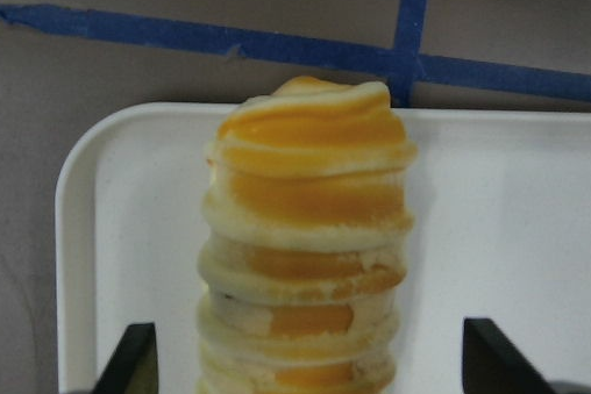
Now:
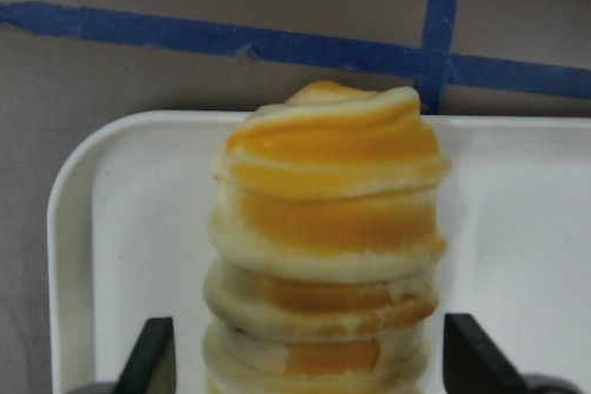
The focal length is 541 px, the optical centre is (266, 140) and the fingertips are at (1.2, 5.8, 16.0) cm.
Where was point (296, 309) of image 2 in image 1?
[280, 276]
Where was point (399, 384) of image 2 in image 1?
[371, 345]
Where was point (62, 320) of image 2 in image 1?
[67, 294]
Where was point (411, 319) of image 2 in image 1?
[381, 286]
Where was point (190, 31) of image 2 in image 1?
[186, 32]
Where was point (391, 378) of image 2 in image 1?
[364, 340]
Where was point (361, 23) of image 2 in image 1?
[339, 26]
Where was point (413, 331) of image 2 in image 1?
[383, 298]
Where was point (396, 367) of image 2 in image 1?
[368, 330]
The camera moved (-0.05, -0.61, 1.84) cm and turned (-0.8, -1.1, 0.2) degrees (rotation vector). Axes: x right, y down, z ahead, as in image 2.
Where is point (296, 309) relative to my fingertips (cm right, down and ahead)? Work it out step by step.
In image 1: (280, 276)
Lens distortion: small
Corrected for the turn = (280, 276) rotated by (0.8, 1.1, -0.2) degrees = (291, 268)
Shift in y = 268 − 309 = -41 px
Pixels from centre = 268 − 140 = 128 px
Depth = (focal length × move down − pixels from centre × move ahead) / shift = (541 × (-0.61) − 128 × 1.84) / (-41) = (-330.01 − 235.52) / (-41) = -565.53 / (-41) = 13.8 cm
Right of the camera = (x − centre x) × depth / focal length = (296 − 266) × 13.8 / 541 = 0.8 cm
Down from the camera = (y − centre y) × depth / focal length = (309 − 140) × 13.8 / 541 = 4.3 cm
From the fingertips = (right, down, depth) − fingertips = (0.8, 4.3, 13.8) − (1.2, 5.8, 16.0) = (-0.4, -1.5, -2.2) cm
Between the fingers? maybe
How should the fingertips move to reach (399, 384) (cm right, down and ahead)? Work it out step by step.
In image 1: (371, 345)
Lens distortion: small
Corrected for the turn = (371, 345) rotated by (0.8, 1.1, -0.2) degrees = (382, 337)
Shift in y = 337 − 384 = -47 px
Pixels from centre = 337 − 140 = 197 px
Depth = (focal length × move down − pixels from centre × move ahead) / shift = (541 × (-0.61) − 197 × 1.84) / (-47) = (-330.01 − 362.48) / (-47) = -692.49 / (-47) = 14.7 cm
Right of the camera = (x − centre x) × depth / focal length = (399 − 266) × 14.7 / 541 = 3.6 cm
Down from the camera = (y − centre y) × depth / focal length = (384 − 140) × 14.7 / 541 = 6.6 cm
From the fingertips = (right, down, depth) − fingertips = (3.6, 6.6, 14.7) − (1.2, 5.8, 16.0) = (2.4, 0.8, -1.3) cm
Between the fingers? maybe
